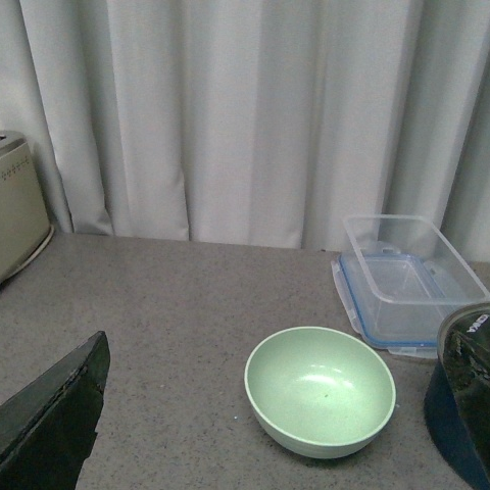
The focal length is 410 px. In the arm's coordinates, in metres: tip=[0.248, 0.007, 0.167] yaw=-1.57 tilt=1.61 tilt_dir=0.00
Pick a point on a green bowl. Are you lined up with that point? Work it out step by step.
Green bowl: at (320, 388)
Where the gripper would land if it went straight down: below the image
Offset right in the image ~ 0.072 m
Offset up in the image ~ 0.227 m
Image right, in the arm's axes = (cos(yaw), sin(yaw)) = (cos(-1.57), sin(-1.57)) = (0.001, -1.000)
Image up, in the arm's axes = (-sin(yaw), cos(yaw)) = (1.000, 0.001)
Move = offset right * image right + offset up * image up = 0.072 * (0.001, -1.000) + 0.227 * (1.000, 0.001) = (0.227, -0.072) m
Goal = tip + move = (0.248, 0.007) + (0.227, -0.072) = (0.475, -0.065) m
Distance to move = sqrt(0.227**2 + (-0.072)**2) = 0.238 m
Lined up (within 0.02 m)? 0.238 >= 0.02, so no
